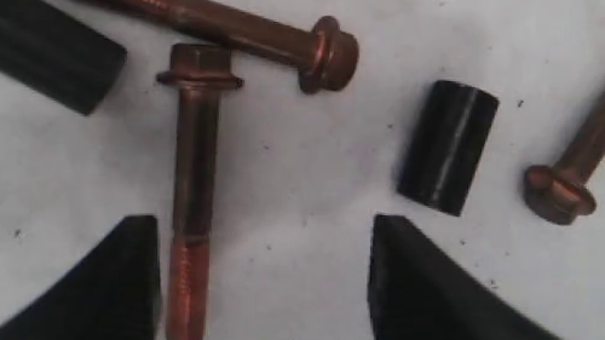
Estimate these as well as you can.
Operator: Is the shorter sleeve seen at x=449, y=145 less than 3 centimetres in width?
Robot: Yes
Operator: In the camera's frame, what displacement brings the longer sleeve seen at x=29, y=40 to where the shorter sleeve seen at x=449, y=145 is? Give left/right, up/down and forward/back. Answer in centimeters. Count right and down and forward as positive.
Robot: [9.7, 2.4, 3.6]
